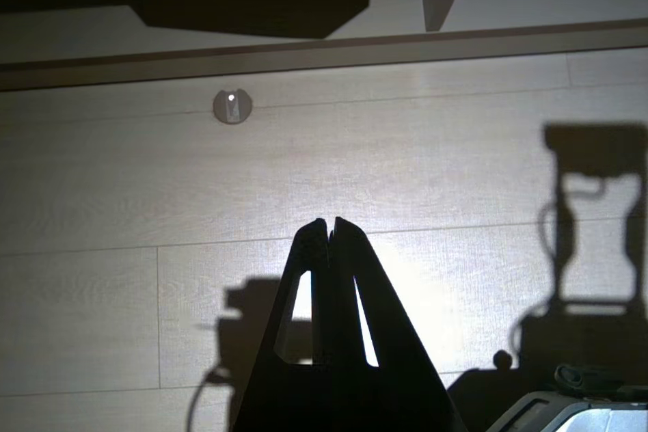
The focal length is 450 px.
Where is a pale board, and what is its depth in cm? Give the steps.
Location: (19, 325)
Edges: (7, 258), (14, 393)
Size in the image = √((14 - 7)² + (393 - 258)²) = 135 px
True size ≈ 19.4 cm
Distance from the camera = focal length × true size / size in the image = 450 × 19.4 / 135 = 64.7 cm
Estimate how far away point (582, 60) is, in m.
0.646
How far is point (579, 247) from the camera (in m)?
0.621
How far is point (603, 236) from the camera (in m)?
0.622
